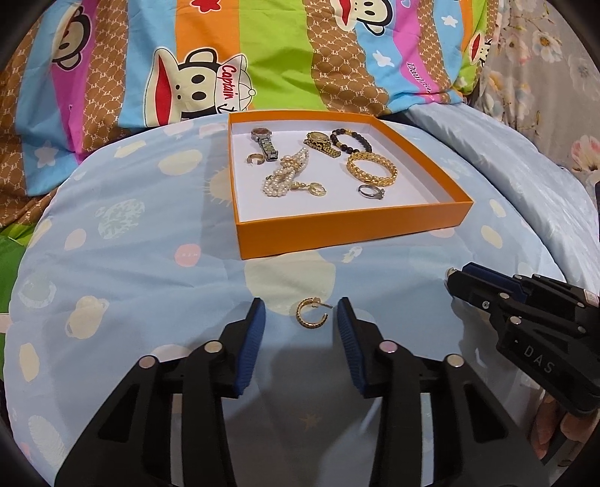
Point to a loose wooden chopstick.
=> I can't find the loose wooden chopstick in this picture.
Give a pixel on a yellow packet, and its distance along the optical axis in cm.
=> There isn't a yellow packet in this view.
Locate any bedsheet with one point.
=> (149, 232)
